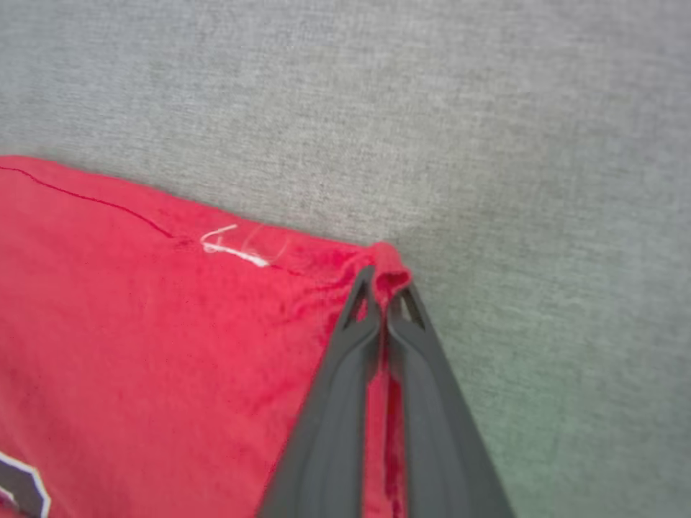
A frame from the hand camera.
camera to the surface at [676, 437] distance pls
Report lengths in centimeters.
9.4 cm
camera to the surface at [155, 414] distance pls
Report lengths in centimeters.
13.2 cm
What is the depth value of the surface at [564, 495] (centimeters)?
10.1 cm
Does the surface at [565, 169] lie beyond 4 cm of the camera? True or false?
true
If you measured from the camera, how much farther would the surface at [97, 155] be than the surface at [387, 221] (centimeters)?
3.3 cm
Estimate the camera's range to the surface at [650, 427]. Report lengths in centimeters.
9.5 cm
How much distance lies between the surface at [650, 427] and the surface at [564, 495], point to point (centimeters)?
3.3 cm
